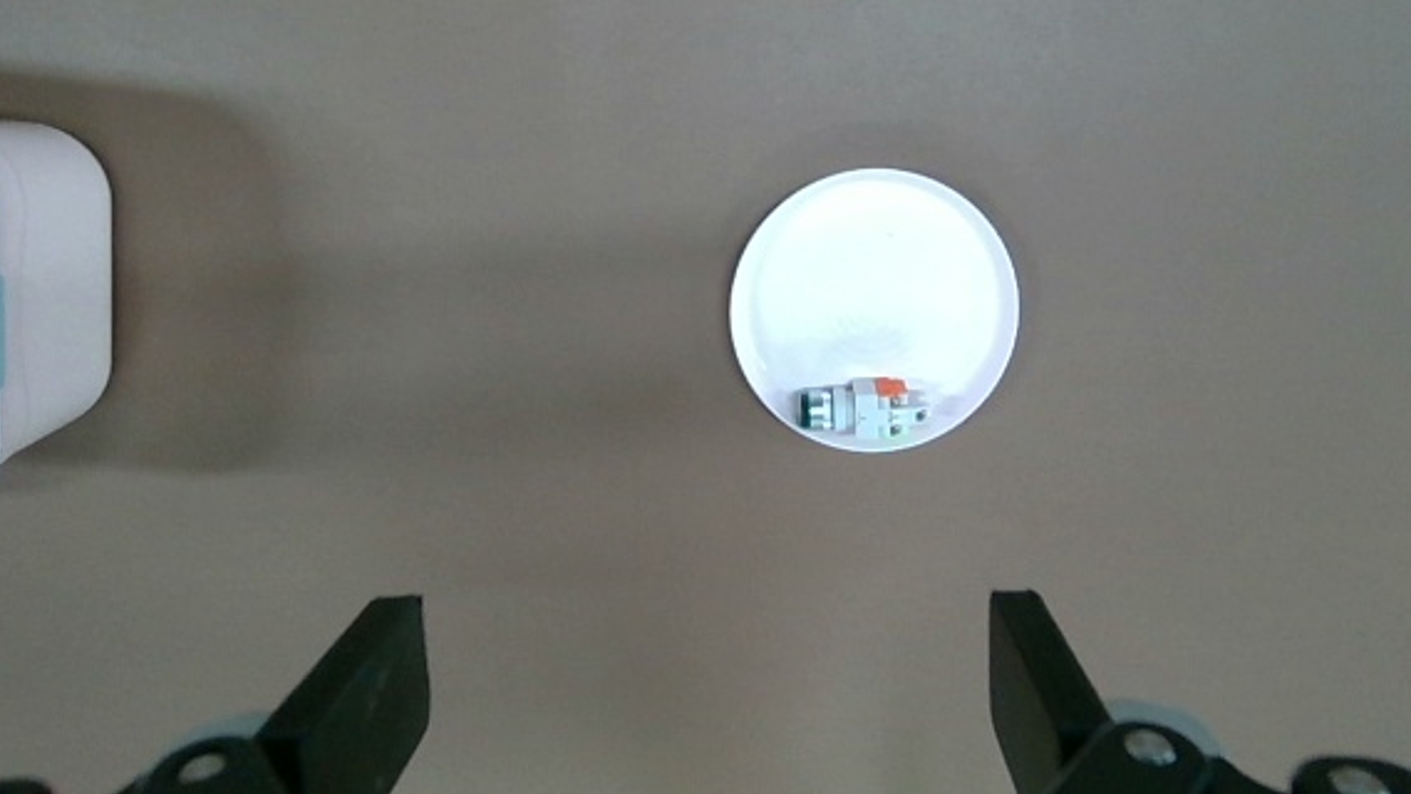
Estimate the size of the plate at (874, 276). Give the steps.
Actual size: about 18.5 cm
Opposite edges: (730, 310), (1017, 310)
Size in pixels = 1017 - 730 = 287 px
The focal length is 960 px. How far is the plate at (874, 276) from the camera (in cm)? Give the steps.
Distance from the camera = focal length * actual size / size in pixels = 960 * 18.5 / 287 = 61.9 cm
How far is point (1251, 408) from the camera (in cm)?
64.2
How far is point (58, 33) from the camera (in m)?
0.61
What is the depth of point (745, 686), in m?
0.67
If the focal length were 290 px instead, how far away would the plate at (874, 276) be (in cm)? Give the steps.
Distance from the camera = focal length * actual size / size in pixels = 290 * 18.5 / 287 = 18.7 cm
